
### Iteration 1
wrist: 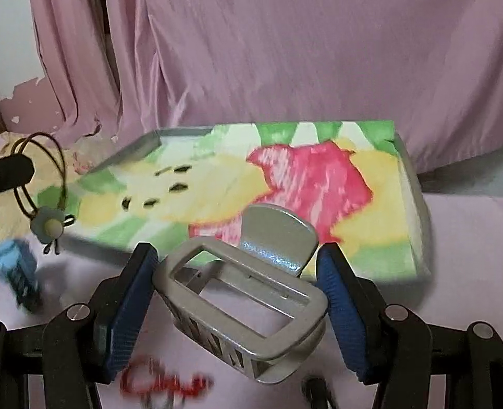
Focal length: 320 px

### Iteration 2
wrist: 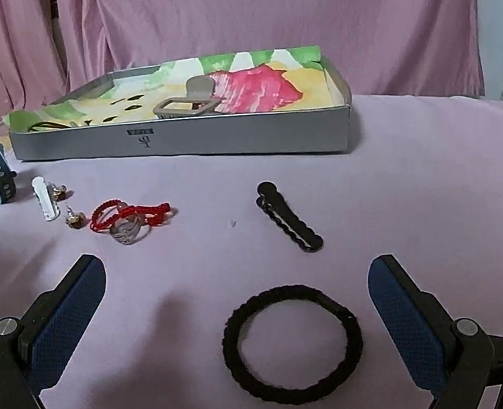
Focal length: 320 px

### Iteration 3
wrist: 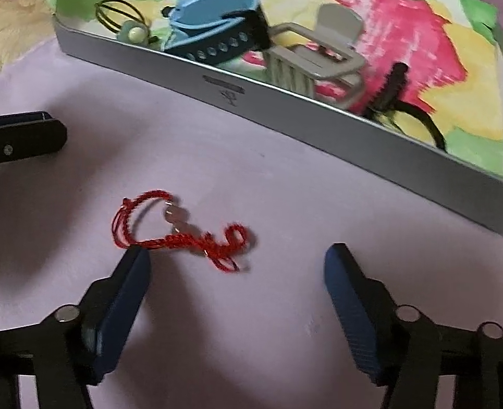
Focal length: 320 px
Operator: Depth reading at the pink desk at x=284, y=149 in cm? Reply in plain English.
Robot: The camera is 15.8cm from the pink desk at x=284, y=149.
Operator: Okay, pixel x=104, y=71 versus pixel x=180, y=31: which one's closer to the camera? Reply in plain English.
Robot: Pixel x=180, y=31 is closer.
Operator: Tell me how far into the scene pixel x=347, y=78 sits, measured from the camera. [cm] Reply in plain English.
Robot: I'd estimate 15.8cm.
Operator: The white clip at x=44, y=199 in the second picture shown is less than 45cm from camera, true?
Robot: Yes
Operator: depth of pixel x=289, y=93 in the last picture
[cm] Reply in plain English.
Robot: Roughly 13.2cm from the viewpoint.
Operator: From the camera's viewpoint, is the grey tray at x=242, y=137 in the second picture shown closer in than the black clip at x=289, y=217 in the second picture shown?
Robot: No
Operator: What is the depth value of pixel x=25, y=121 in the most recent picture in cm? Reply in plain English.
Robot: About 14.2cm from the camera.
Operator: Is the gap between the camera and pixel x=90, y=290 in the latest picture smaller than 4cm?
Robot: No
